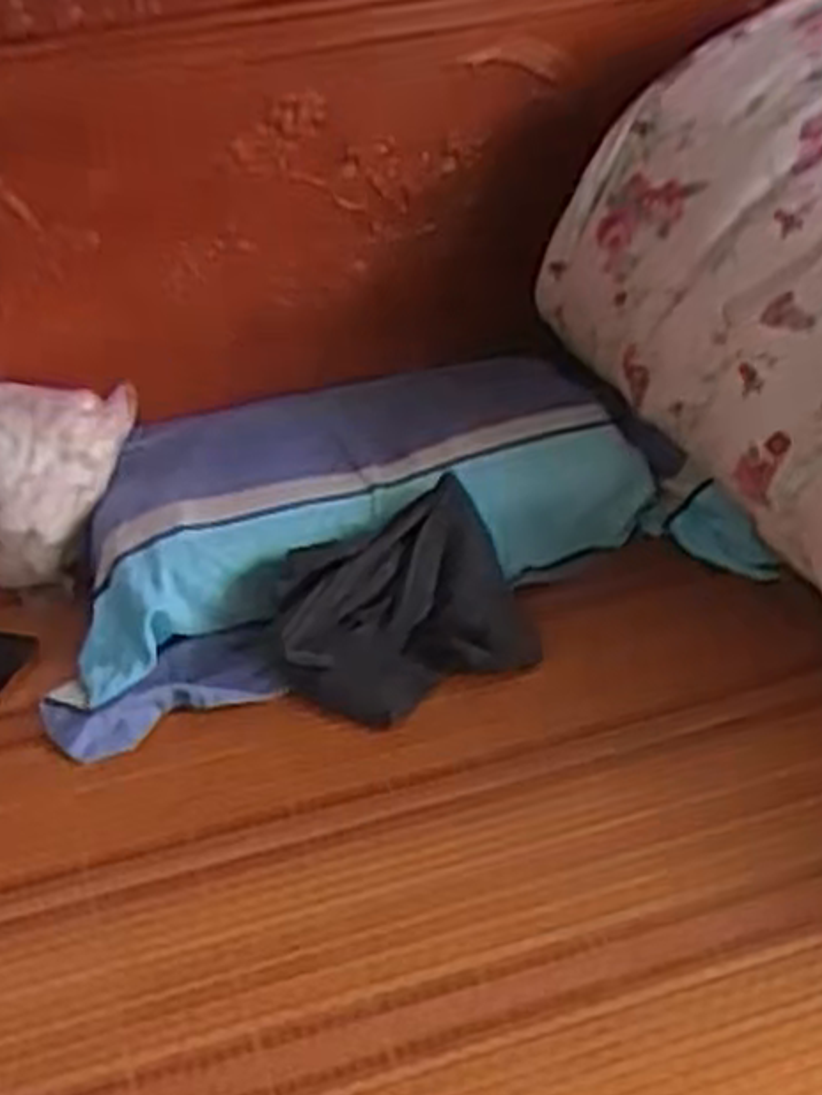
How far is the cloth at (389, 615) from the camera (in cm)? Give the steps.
Edges: (280, 674), (501, 565)
True size ≈ 21.6 cm
Size in pixels = √((501 − 280)² + (674 − 565)²) = 246 px
Focal length ≈ 1360 px
Depth = focal length × true size / size in pixels = 1360 × 21.6 / 246 = 119.4 cm
